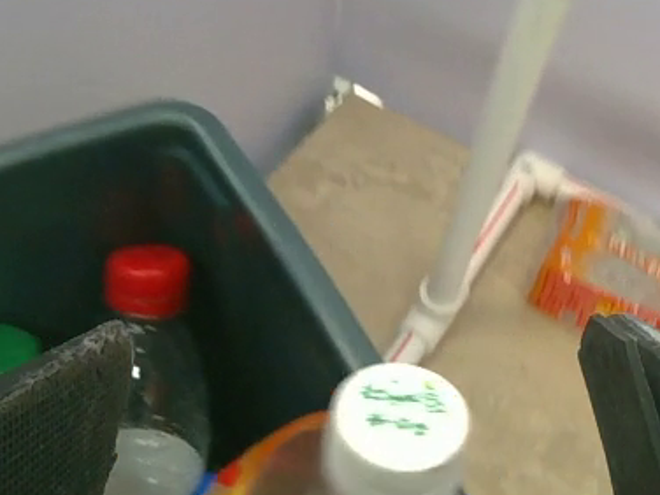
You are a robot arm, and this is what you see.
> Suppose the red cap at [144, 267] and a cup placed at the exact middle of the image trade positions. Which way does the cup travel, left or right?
Left.
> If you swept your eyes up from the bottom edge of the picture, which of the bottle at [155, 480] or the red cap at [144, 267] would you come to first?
The bottle.
